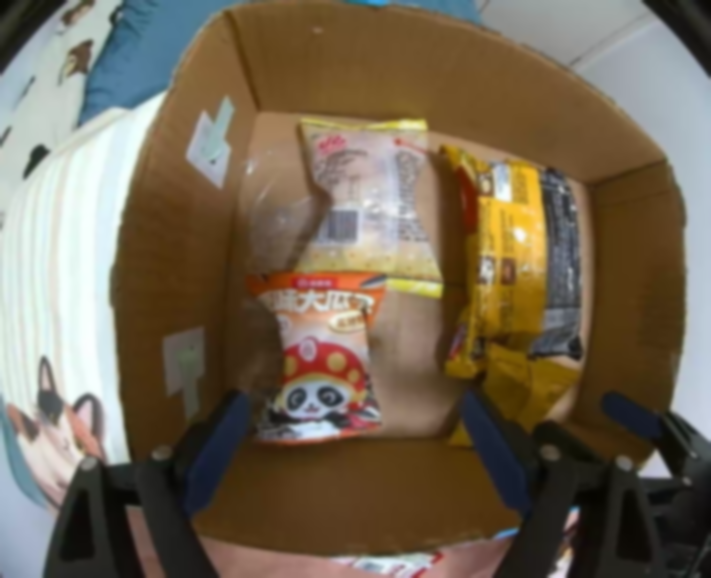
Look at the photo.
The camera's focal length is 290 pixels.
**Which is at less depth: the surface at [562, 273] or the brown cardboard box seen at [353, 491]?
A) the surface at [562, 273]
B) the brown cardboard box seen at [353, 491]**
B) the brown cardboard box seen at [353, 491]

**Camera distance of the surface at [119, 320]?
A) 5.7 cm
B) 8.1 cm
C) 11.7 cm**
B) 8.1 cm

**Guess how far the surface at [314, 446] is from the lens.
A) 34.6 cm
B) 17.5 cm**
B) 17.5 cm

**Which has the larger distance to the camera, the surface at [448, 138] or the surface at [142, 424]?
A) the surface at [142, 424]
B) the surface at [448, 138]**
B) the surface at [448, 138]

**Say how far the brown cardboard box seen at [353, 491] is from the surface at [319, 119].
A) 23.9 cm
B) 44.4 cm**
A) 23.9 cm

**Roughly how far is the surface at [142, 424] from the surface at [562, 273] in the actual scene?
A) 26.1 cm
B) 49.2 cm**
A) 26.1 cm

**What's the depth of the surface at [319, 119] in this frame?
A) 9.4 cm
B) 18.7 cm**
B) 18.7 cm

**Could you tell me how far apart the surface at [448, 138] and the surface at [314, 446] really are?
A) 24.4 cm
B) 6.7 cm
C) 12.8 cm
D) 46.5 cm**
A) 24.4 cm

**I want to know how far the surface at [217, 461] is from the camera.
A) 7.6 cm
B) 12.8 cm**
A) 7.6 cm

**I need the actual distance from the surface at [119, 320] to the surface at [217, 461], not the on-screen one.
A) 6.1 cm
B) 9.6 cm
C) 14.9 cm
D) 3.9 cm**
A) 6.1 cm

